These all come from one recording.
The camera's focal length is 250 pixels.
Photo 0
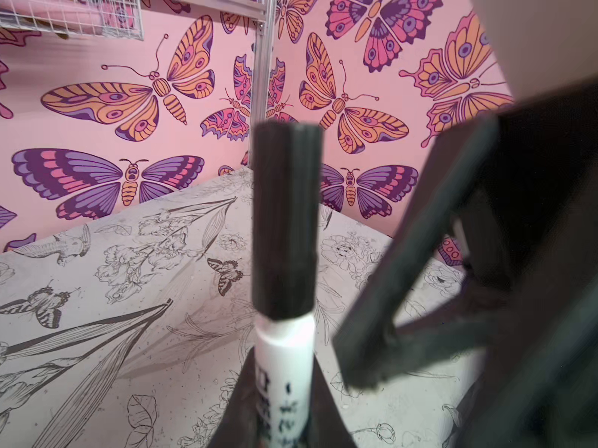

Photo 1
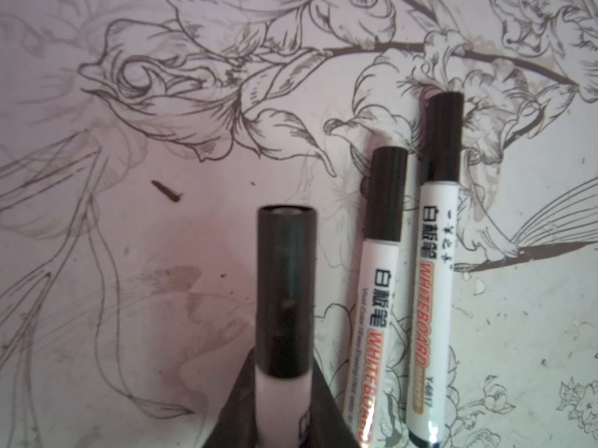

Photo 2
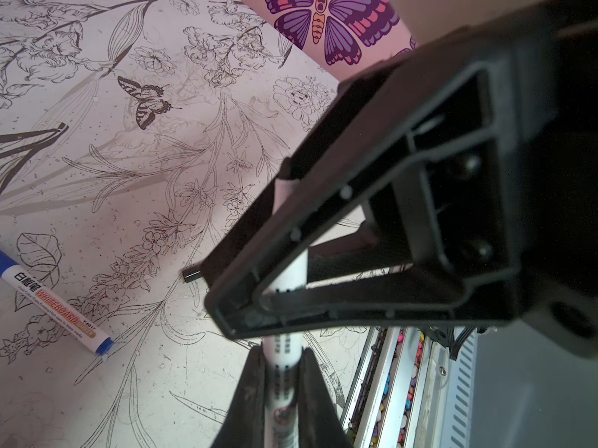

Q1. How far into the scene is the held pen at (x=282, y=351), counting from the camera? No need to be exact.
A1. 0.08 m

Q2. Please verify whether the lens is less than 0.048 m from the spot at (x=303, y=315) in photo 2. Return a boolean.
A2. False

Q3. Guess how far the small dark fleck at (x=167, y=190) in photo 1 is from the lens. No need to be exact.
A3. 0.09 m

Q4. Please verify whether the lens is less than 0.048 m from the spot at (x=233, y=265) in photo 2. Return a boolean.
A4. False

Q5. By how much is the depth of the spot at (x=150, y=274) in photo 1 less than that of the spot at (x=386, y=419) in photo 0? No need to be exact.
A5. 0.23 m

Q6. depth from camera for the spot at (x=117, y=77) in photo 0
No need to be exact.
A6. 0.45 m

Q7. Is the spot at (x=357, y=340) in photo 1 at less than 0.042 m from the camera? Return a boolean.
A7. False

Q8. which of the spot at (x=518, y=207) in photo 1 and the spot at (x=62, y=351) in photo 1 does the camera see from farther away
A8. The spot at (x=518, y=207) in photo 1

